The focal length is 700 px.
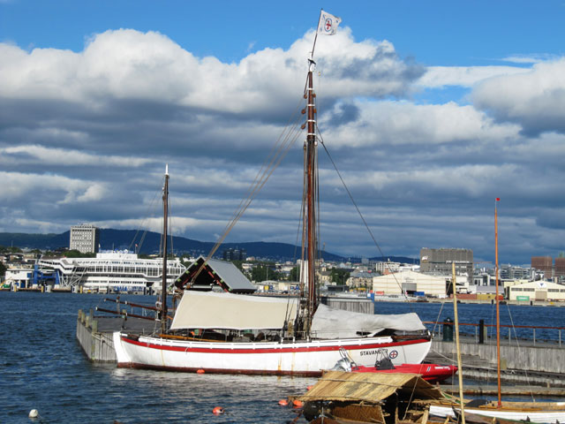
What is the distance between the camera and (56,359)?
180 ft

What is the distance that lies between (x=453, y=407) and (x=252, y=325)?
21.3 m

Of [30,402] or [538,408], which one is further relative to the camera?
[30,402]

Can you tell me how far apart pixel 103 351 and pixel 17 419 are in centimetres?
1906

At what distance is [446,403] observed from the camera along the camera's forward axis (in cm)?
2844

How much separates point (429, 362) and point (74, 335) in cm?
4537

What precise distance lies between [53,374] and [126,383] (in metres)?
7.02

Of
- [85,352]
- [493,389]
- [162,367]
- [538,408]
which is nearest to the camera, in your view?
[538,408]

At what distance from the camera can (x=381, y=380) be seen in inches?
1126

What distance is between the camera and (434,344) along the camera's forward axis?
172 feet

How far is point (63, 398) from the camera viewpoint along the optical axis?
37969 millimetres

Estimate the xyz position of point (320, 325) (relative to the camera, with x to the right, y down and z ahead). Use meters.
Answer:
(2.57, 7.60, 46.72)

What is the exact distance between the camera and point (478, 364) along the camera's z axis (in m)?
46.0

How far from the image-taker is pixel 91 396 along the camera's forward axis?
1519 inches

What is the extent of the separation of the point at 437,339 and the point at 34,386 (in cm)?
2918

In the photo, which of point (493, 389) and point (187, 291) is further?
point (187, 291)

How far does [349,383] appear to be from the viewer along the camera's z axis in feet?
95.4

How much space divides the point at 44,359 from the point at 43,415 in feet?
71.1

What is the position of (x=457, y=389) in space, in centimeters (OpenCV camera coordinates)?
(898, 907, 3572)

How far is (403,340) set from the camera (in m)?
44.1

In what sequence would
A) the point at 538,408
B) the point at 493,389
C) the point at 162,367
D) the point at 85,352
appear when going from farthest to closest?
the point at 85,352 → the point at 162,367 → the point at 493,389 → the point at 538,408

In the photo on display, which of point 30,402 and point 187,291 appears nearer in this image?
point 30,402

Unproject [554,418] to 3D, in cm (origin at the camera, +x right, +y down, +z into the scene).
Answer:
(1072, 812, 2745)
